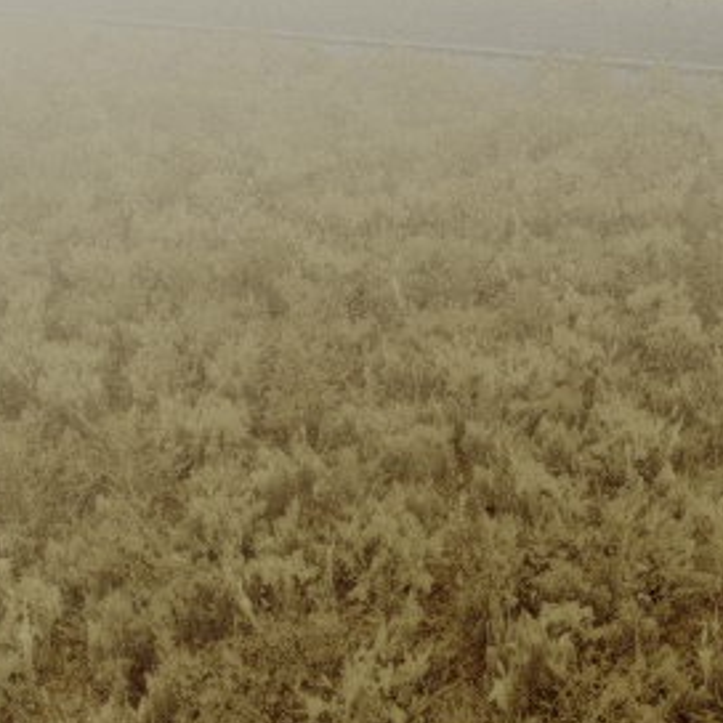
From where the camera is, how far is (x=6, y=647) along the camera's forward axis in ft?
14.9

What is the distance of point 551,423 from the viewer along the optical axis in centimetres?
565

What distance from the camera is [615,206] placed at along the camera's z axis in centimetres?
857

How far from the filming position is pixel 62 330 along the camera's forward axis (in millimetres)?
7714

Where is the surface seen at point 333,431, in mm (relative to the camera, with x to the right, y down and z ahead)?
(-175, 489, 6100)

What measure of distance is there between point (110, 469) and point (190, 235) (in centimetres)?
370

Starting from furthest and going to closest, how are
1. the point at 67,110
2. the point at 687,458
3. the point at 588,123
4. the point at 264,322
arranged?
1. the point at 67,110
2. the point at 588,123
3. the point at 264,322
4. the point at 687,458

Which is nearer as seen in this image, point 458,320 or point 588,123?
point 458,320

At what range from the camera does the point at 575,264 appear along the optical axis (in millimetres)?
7846

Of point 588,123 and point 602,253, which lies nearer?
point 602,253

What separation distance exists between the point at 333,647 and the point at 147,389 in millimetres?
3045

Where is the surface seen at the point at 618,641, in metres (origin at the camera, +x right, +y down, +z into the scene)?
(1.35, 1.45, 4.40)

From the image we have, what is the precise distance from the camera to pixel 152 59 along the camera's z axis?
57.7 ft

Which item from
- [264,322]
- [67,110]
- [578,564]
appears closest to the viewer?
[578,564]

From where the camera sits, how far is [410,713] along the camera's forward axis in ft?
12.7

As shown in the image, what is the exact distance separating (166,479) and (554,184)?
609cm

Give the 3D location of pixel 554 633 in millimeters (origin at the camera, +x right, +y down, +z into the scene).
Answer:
(984, 1364, 4280)

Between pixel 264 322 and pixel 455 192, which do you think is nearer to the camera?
pixel 264 322

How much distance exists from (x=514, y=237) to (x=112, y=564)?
5.09 meters

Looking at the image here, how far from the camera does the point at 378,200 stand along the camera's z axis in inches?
345

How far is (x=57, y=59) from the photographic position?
15793 mm

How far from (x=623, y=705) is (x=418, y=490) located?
1.86 metres

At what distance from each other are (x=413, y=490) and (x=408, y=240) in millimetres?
3828
